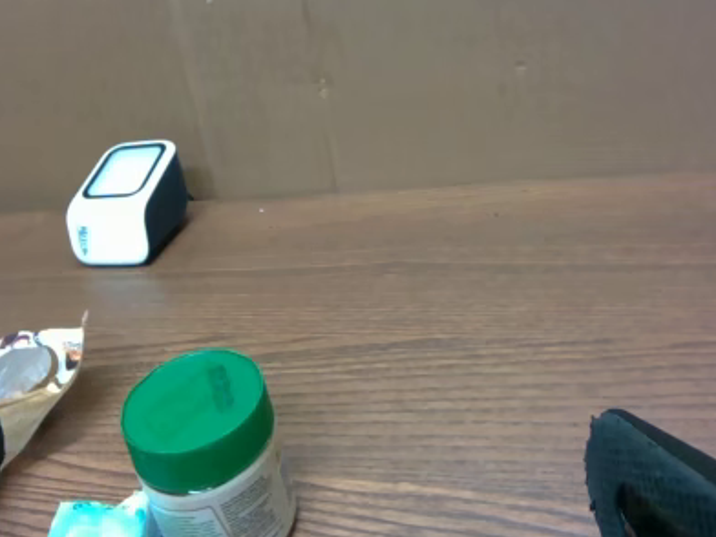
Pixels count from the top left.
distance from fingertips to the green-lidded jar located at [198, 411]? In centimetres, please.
roughly 17.4 centimetres
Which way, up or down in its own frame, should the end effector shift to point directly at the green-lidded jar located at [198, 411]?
down
